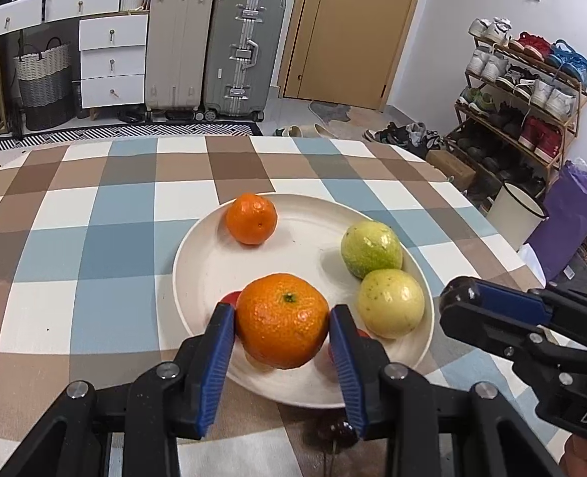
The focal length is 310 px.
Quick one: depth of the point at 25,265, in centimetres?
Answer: Depth: 23.6 centimetres.
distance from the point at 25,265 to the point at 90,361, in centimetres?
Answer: Just about 14.4 centimetres.
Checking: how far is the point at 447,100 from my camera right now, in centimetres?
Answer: I'd estimate 234.2 centimetres.
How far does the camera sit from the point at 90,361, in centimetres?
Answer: It's roughly 19.8 centimetres from the lens.
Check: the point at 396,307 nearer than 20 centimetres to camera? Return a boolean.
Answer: false
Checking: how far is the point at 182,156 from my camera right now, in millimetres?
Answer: 449 millimetres.
